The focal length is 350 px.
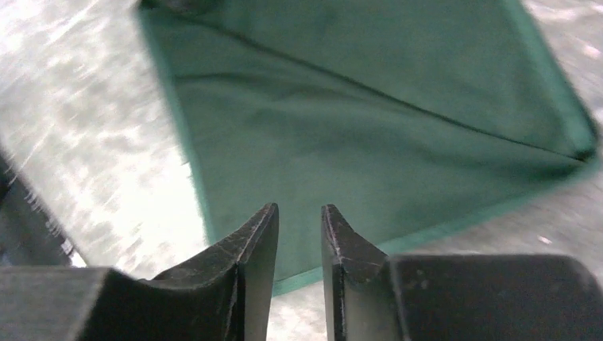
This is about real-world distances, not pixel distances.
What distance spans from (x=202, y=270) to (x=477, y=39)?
0.206 meters

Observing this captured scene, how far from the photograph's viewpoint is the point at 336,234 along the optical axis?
103 millimetres

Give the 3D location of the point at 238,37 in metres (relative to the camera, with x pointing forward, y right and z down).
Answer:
(0.256, -0.047, -0.099)

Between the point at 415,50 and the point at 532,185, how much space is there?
0.106 m

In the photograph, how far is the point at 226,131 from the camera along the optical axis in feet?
0.845

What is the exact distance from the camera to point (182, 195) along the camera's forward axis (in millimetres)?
270

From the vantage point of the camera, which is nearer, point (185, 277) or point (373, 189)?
point (185, 277)

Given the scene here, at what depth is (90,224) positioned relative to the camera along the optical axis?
30.0 cm

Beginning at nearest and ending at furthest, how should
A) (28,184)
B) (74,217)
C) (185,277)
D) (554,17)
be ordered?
(185,277) → (554,17) → (74,217) → (28,184)

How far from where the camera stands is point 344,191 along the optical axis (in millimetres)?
225

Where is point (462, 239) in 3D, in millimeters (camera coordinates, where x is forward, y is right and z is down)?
(201, 96, 41)

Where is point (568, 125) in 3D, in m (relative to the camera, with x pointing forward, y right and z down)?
(0.184, 0.148, -0.025)

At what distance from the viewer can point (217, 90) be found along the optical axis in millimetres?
260

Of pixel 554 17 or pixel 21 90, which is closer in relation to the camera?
pixel 554 17

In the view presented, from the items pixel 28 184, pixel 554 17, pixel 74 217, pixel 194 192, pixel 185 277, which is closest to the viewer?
pixel 185 277

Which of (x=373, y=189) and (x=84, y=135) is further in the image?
(x=84, y=135)

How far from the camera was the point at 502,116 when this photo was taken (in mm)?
196

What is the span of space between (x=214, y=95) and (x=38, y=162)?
198 millimetres

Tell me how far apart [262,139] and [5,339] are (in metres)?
0.220

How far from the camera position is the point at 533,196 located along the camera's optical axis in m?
0.190

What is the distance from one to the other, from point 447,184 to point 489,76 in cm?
6.9

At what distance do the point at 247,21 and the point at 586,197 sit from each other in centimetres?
24.4

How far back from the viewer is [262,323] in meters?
0.110
